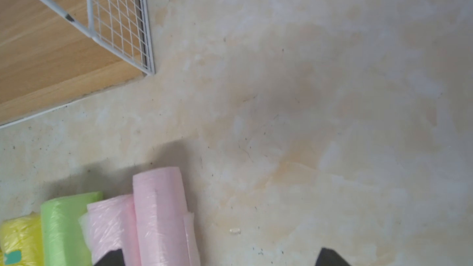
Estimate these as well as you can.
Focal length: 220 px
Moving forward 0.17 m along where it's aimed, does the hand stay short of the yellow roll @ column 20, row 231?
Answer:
nope
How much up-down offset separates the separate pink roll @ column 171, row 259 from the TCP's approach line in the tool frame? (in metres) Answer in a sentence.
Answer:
In the gripper frame, the vertical correction needed to align with the separate pink roll @ column 171, row 259 is 0.078 m down.
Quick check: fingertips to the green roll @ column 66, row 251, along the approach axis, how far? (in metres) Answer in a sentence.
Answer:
The remaining forward travel before the fingers are even with the green roll @ column 66, row 251 is 0.065 m.
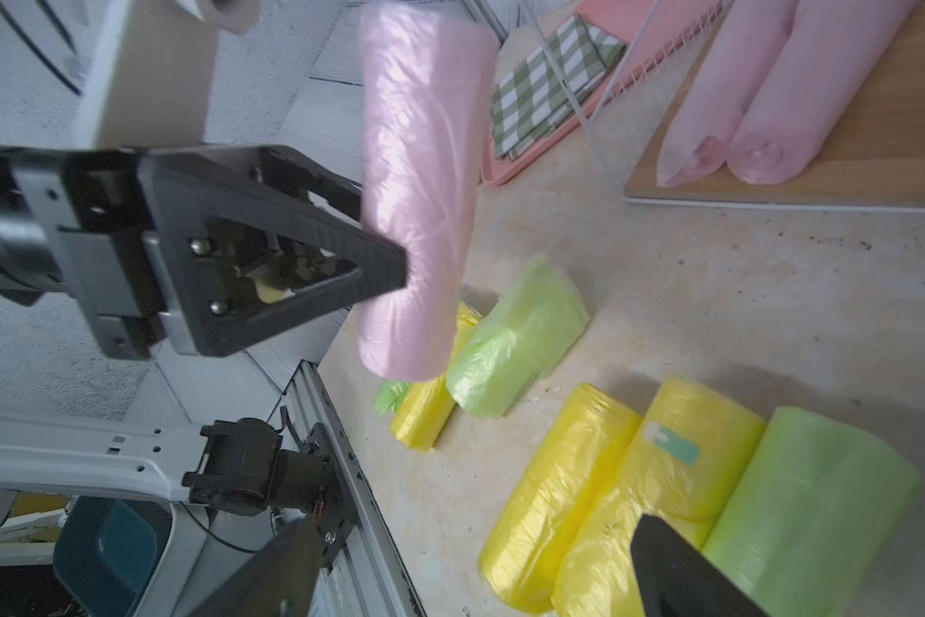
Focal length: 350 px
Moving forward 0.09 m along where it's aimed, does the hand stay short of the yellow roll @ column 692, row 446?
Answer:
nope
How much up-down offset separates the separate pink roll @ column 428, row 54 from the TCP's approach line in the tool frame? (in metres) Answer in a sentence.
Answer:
In the gripper frame, the vertical correction needed to align with the separate pink roll @ column 428, row 54 is 0.110 m up.
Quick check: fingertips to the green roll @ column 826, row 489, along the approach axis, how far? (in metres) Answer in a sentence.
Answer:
The remaining forward travel before the fingers are even with the green roll @ column 826, row 489 is 0.032 m.
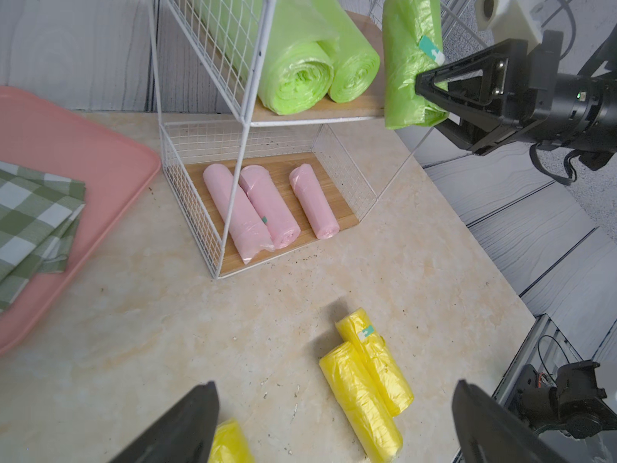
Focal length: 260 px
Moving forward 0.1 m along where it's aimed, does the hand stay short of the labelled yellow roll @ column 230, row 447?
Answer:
nope
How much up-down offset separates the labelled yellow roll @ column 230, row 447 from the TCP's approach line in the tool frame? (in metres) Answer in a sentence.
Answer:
In the gripper frame, the vertical correction needed to align with the labelled yellow roll @ column 230, row 447 is 0.183 m down.
